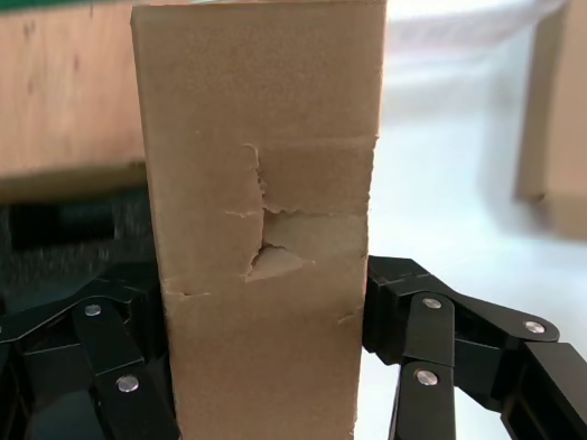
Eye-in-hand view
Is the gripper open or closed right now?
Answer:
Open, with a cardboard box between the fingers
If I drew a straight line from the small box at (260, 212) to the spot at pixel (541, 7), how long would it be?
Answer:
Roughly 52.2 centimeters in a straight line.
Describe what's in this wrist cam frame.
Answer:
A brown cardboard box with a torn, dented face sits between two black gripper fingers, with a white surface and other blurry brown objects behind it.
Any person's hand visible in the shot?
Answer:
No, none visible
